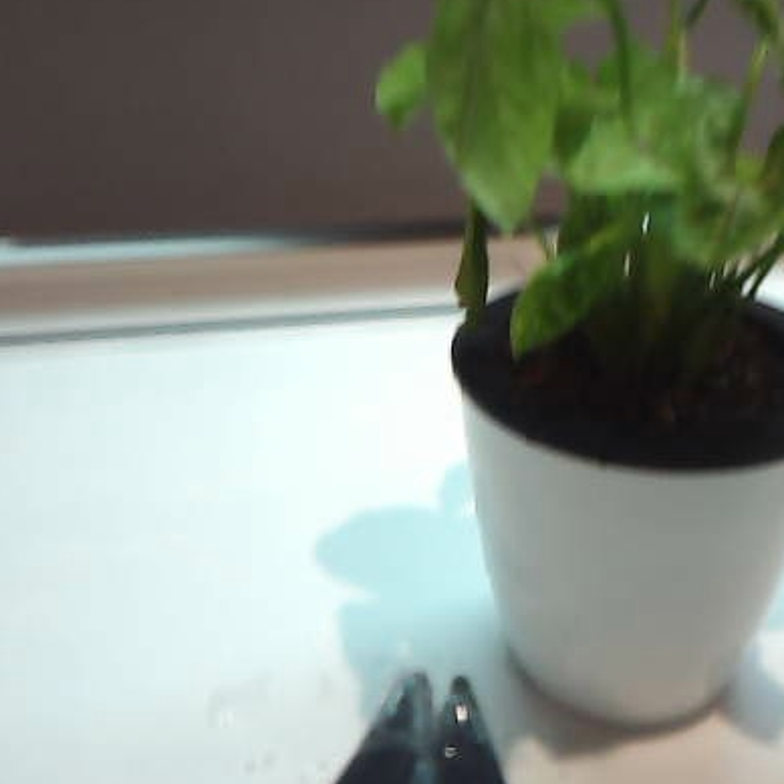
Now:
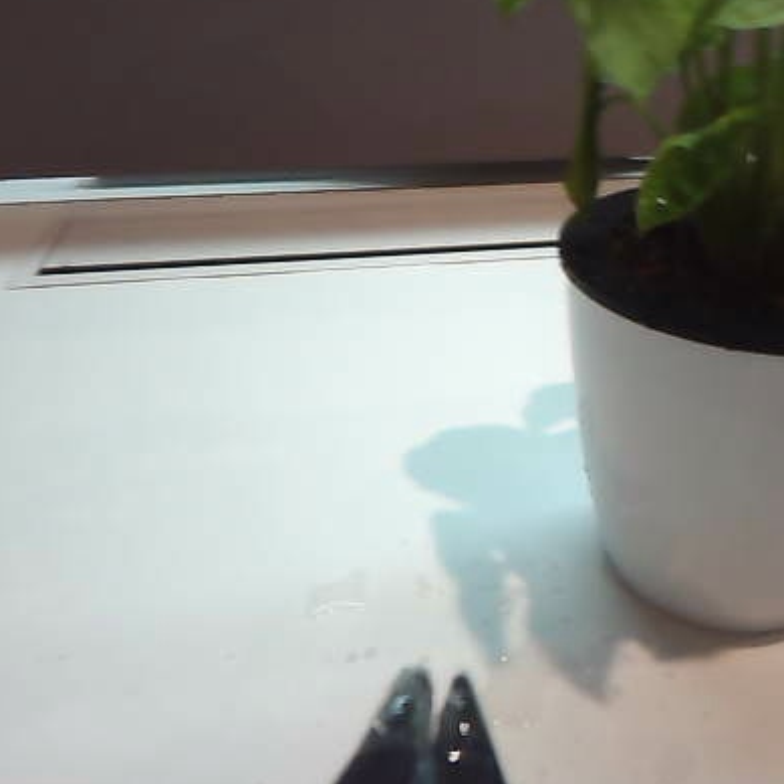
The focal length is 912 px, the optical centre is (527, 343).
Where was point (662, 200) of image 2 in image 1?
[535, 323]
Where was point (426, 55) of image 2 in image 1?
[350, 128]
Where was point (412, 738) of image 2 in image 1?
on the gripper
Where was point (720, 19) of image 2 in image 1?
[572, 170]
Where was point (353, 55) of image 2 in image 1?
[277, 128]
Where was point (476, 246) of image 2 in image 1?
[399, 317]
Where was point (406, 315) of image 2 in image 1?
[324, 392]
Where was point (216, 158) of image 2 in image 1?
[138, 229]
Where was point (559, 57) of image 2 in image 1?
hidden
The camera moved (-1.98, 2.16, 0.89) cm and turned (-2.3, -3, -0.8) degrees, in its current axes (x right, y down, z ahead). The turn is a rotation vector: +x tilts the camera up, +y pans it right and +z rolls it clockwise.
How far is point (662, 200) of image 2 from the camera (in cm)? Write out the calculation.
Same point in image 1: (535, 323)
Lens distortion: small
With the camera's turn undone = (535, 323) rotated by (2.3, 3, 0.8) degrees = (583, 287)
Shift in y = 287 - 200 = 87 px
Pixels from centre = 287 - 343 = -56 px
Depth = (focal length * move down - pixels from centre * move ahead) / shift = (912 * 2.16 - (-56) * 0.89) / 87 = (1969.92 - (-49.84)) / 87 = 2019.76 / 87 = 23.2 cm
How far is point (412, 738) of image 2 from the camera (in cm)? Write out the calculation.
Same point in image 1: it moves with the camera, so can't triangulate
Estimated depth ~ 8.9 cm
